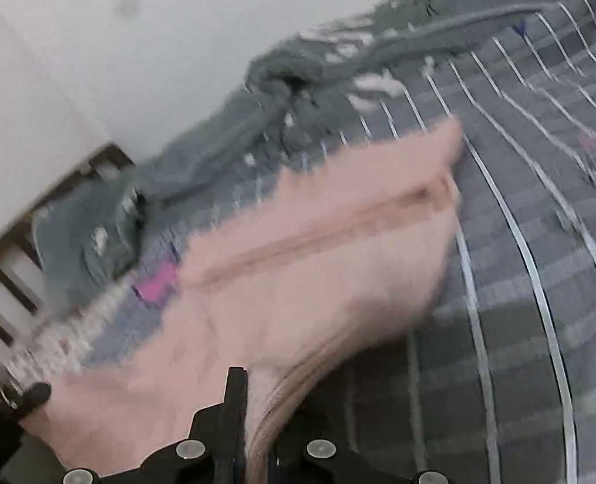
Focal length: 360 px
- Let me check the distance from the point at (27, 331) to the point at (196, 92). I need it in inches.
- I get 36.2 in.
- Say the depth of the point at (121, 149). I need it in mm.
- I'd estimate 1307 mm.
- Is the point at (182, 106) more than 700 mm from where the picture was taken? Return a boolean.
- true
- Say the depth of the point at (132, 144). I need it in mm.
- 1282 mm, roughly.
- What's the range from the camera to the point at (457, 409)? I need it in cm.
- About 16.6 cm.
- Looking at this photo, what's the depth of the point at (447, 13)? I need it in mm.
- Around 461 mm.
